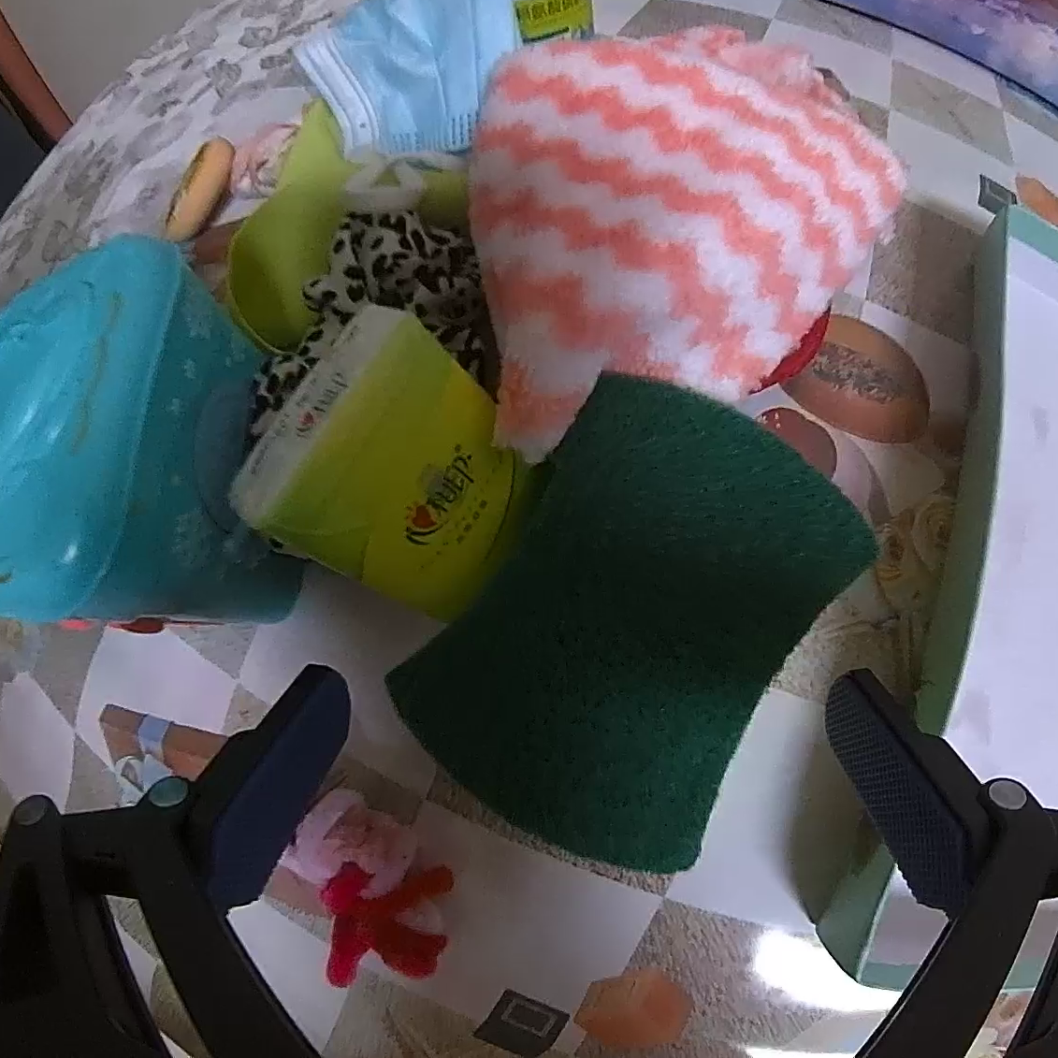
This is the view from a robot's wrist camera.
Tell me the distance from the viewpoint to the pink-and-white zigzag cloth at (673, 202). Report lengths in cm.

10.4 cm

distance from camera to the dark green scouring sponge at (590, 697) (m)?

0.105 m

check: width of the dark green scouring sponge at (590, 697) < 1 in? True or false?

false

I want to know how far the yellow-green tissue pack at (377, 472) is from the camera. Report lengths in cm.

9.7 cm

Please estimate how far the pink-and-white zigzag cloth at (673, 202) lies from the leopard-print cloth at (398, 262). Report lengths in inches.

2.7 in

